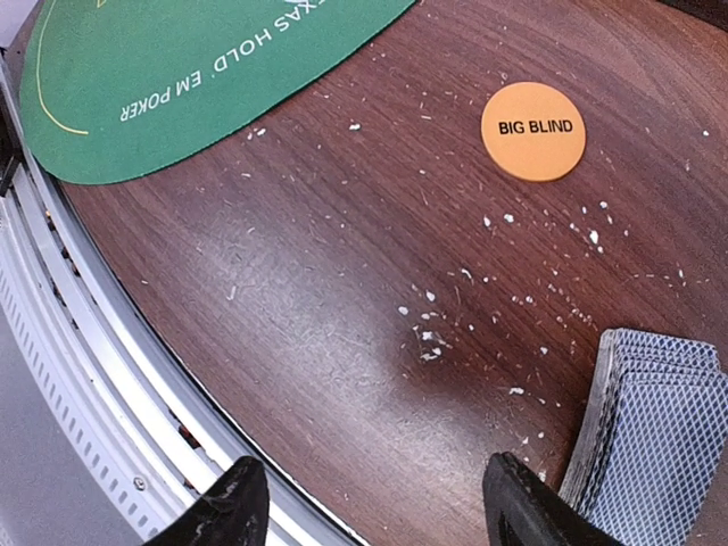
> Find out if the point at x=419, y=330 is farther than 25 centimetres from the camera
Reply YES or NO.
NO.
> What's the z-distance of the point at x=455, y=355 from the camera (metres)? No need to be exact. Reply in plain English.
The point at x=455, y=355 lies at roughly 0.16 metres from the camera.
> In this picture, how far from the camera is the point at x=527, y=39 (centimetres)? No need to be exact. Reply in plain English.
The point at x=527, y=39 appears at a camera distance of 16 centimetres.
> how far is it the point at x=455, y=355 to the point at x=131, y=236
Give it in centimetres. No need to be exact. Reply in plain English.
distance from the point at x=455, y=355 to the point at x=131, y=236 is roughly 20 centimetres
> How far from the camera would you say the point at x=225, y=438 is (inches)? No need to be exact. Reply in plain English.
In this image, the depth of the point at x=225, y=438 is roughly 7 inches.
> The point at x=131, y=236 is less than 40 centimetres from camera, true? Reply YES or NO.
YES.
